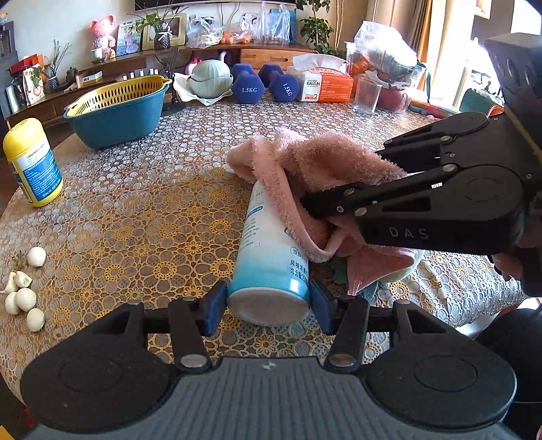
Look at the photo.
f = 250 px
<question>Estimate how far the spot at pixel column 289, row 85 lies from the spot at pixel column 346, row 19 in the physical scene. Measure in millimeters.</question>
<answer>1588</answer>
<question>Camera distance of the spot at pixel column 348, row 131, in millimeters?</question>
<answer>421</answer>
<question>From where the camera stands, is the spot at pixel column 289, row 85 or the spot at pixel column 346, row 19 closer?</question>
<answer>spot at pixel column 289, row 85</answer>
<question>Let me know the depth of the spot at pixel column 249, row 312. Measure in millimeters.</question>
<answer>133</answer>
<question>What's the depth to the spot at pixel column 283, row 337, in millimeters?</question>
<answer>170</answer>
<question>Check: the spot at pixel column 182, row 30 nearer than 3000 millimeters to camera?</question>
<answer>yes</answer>
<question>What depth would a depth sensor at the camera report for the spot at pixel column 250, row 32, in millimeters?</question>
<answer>1401</answer>
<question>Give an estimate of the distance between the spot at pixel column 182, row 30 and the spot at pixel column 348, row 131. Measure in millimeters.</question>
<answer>1740</answer>
